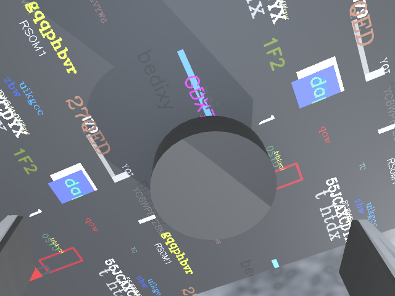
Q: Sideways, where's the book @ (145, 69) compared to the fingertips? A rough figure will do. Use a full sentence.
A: To be in line with the book @ (145, 69), the fingertips should slide 1 centimeter to the left.
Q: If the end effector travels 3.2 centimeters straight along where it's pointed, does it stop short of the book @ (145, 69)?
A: No
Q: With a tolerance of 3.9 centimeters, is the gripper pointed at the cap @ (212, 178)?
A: Yes
